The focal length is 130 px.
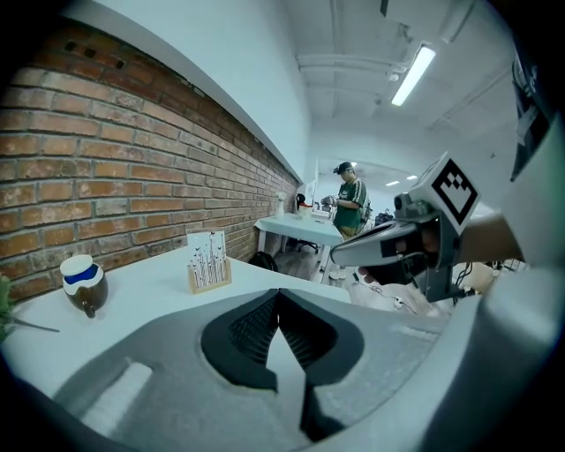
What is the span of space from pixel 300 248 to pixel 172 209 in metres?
2.591

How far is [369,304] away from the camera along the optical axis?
4.141ft

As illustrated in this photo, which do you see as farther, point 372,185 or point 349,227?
point 372,185

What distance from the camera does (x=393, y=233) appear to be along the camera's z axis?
0.116 metres

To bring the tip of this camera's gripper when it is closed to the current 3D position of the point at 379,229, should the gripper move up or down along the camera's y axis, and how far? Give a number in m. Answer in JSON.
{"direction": "up", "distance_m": 0.045}

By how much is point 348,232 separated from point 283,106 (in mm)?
1603

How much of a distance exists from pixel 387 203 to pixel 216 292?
5.235 m

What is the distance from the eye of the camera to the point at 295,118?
4.702ft

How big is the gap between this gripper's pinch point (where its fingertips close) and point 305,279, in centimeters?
178.3

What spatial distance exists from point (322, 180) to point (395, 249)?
15.879 feet

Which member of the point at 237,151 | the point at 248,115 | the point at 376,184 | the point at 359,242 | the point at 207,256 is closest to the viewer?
the point at 359,242

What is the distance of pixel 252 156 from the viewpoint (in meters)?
1.001

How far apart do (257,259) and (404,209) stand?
1223 mm

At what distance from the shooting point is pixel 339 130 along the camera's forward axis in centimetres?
251.7

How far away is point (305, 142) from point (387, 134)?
2000 mm

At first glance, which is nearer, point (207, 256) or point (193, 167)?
point (207, 256)

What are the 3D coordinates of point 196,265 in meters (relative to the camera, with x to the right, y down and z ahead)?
(-0.190, 0.095, 0.265)

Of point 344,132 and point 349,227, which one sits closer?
point 349,227

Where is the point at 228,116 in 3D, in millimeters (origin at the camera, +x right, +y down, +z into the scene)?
(-309, -633, 631)

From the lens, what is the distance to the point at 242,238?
3.573ft

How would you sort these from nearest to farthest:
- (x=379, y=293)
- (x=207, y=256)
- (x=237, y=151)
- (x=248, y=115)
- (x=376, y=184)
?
(x=207, y=256) < (x=248, y=115) < (x=237, y=151) < (x=379, y=293) < (x=376, y=184)

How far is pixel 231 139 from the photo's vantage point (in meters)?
0.724

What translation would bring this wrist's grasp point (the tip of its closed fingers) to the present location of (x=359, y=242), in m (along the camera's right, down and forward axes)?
(0.080, -0.032, 0.025)

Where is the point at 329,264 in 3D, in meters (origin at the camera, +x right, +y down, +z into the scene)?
(0.471, 0.395, 1.207)

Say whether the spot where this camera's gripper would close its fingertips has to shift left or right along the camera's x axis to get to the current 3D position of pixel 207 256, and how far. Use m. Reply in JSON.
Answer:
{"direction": "left", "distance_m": 0.180}

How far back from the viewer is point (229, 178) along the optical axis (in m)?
0.803

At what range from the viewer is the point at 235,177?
0.855 meters
